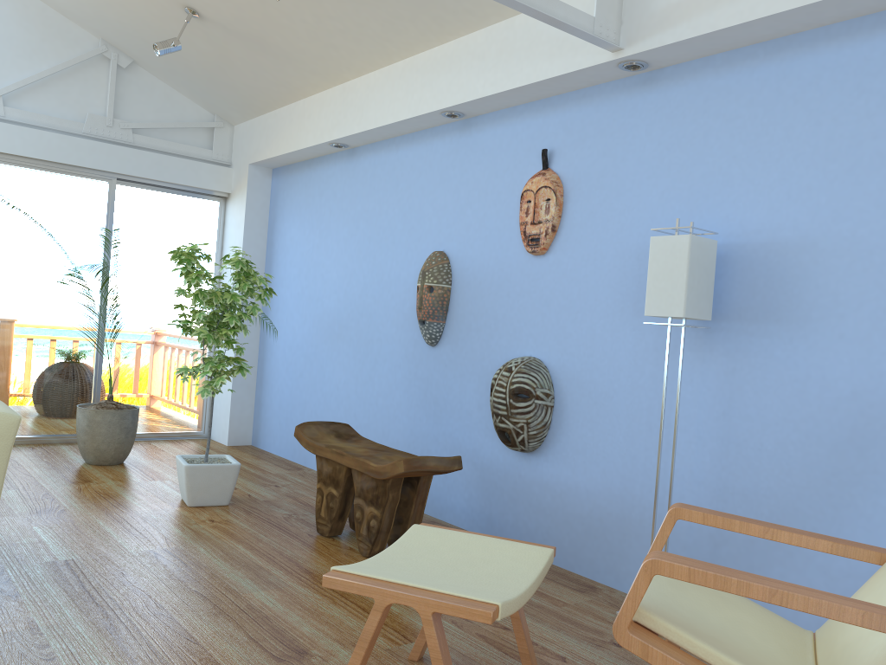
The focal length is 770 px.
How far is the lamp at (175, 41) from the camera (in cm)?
472.6
